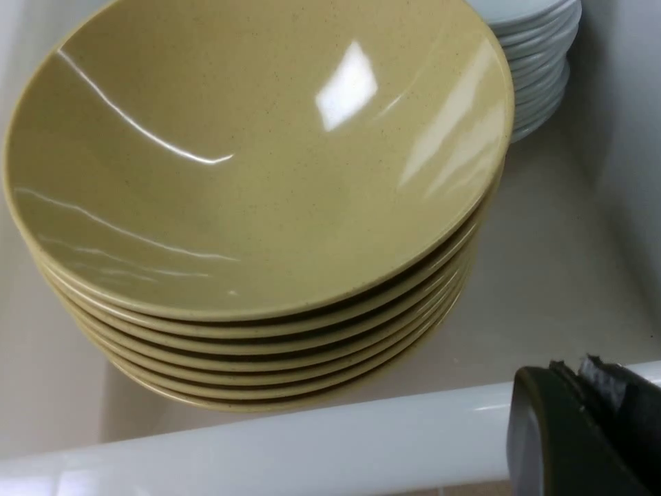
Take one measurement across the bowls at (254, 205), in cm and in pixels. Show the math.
Physical size ~ 19.6 cm
Opposite edges: (9, 205), (485, 205)
Apparent size = 485 - 9 = 476 px
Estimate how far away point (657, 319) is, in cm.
37.4
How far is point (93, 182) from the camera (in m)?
0.311
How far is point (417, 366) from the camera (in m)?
0.374
